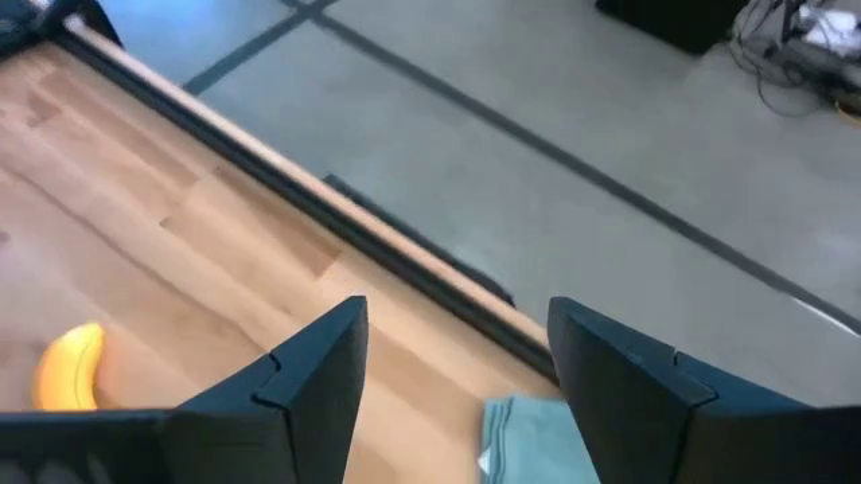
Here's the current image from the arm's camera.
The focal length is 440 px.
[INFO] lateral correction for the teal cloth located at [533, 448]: 7.9 centimetres right
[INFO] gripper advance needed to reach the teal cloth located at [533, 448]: 19.5 centimetres
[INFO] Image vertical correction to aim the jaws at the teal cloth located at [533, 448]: down
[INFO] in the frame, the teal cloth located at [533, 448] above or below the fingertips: below
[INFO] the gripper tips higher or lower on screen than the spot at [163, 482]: higher
